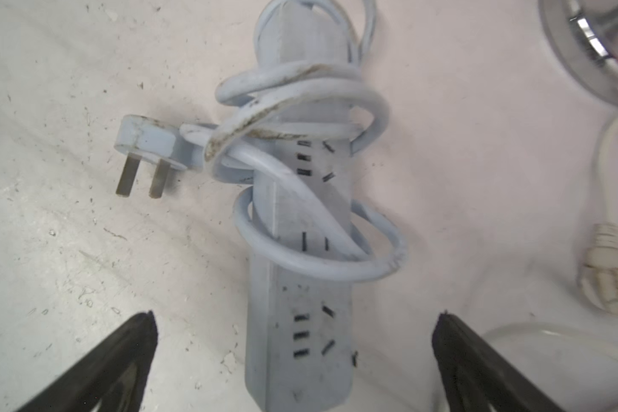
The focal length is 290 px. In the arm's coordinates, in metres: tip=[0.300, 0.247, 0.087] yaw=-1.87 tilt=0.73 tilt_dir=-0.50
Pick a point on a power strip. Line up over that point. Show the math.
Power strip: pixel (278, 310)
Going straight down, the gripper lands at: (288, 317)
Error right in the picture ≈ -0.004 m
Error up in the picture ≈ 0.003 m
Picture right, in the arm's axes = (cos(yaw), sin(yaw)) = (cos(-1.87), sin(-1.87)) = (-0.295, -0.956)
Picture up, in the arm's axes = (-sin(yaw), cos(yaw)) = (0.956, -0.295)
Move = error right × picture right + error up × picture up = -0.004 × (-0.295, -0.956) + 0.003 × (0.956, -0.295) = (0.004, 0.003) m
Goal = tip + move = (0.300, 0.247) + (0.004, 0.003) = (0.304, 0.250) m
Length of the move = √(0.004² + 0.003²) = 0.005 m
Lined up to begin with (within 0.02 m)? 0.005 < 0.02, so yes
